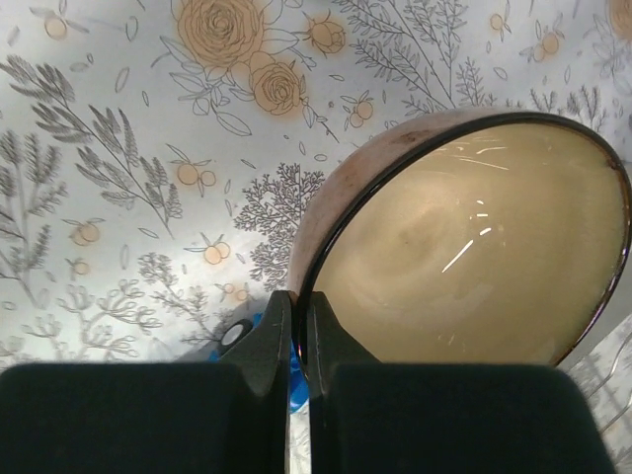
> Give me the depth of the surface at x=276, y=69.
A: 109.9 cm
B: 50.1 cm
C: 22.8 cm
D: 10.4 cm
C
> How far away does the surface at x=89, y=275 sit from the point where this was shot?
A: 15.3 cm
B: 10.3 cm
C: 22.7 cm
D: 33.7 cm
C
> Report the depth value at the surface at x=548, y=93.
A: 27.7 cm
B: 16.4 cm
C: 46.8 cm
A
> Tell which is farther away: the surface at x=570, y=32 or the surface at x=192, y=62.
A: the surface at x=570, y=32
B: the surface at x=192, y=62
A
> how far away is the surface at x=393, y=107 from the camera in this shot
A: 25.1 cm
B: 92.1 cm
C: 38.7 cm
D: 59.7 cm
A
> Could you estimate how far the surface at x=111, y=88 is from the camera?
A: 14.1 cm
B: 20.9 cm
B
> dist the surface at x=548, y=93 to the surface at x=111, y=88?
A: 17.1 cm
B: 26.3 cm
B
